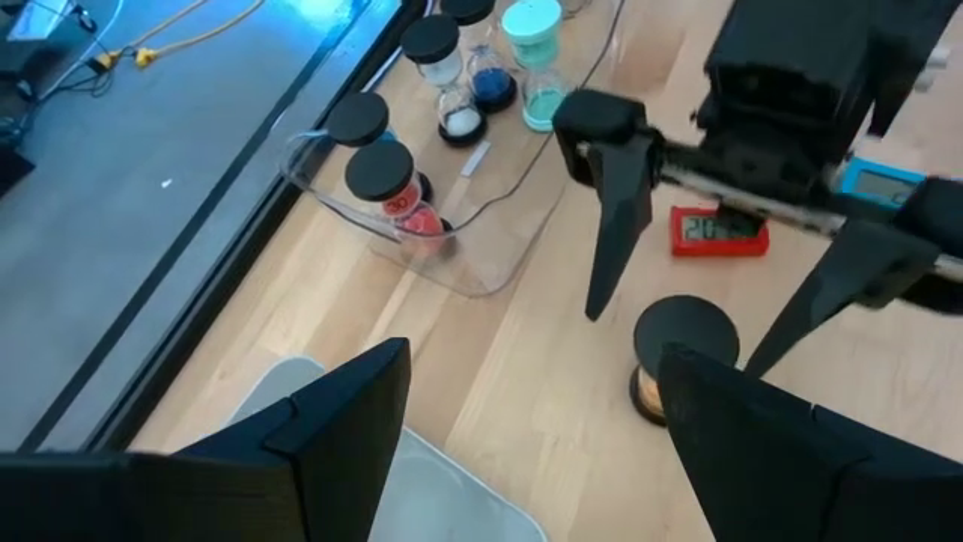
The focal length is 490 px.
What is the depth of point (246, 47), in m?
2.208
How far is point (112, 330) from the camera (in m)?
1.591
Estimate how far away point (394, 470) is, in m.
0.324
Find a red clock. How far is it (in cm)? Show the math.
Location: (703, 238)
Endpoints: (670, 231), (766, 231)
Size in the image = 766 - 670 = 96 px
Actual size ~ 6.3 cm
Distance = focal length * actual size / size in the image = 490 * 6.3 / 96 = 32.2 cm
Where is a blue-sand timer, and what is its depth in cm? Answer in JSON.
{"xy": [492, 82], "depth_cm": 44.5}
